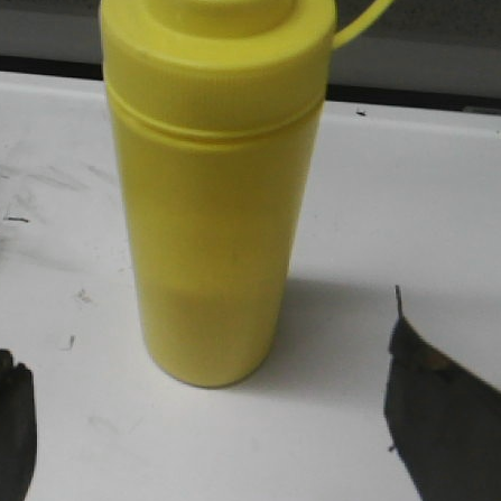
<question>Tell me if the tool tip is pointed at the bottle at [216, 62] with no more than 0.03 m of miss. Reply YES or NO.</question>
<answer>NO</answer>
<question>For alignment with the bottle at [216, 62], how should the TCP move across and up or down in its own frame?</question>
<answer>right: 0.2 cm, then up: 6.3 cm</answer>
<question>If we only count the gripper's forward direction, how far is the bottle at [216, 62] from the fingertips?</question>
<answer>3.4 cm</answer>
